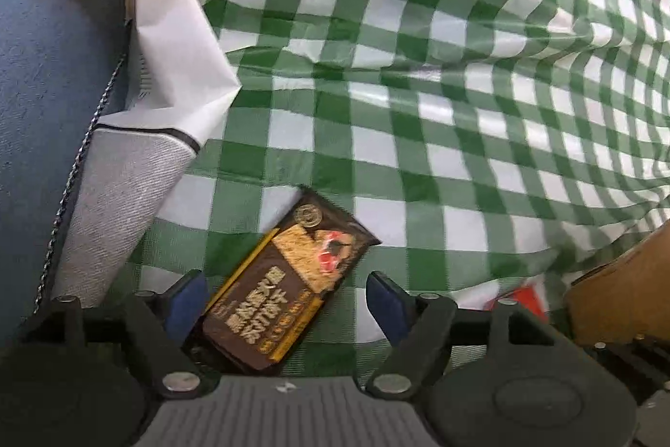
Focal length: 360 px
The dark brown cracker packet at pixel x=286, y=284 is how far from the camera (centimeters)?
Answer: 16.8 cm
Where along the depth axis is the white paper bag at pixel x=173, y=38, counting from the camera (centimeters)?
Answer: 16.1 cm
Tell me if the dark brown cracker packet at pixel x=286, y=284 is wider than 3.3 cm. (Y/N)
Answer: Y
Roughly how far is the dark brown cracker packet at pixel x=286, y=284 from the white paper bag at pixel x=173, y=38 in the actual scene (centimeters)?
Answer: 13.3 cm
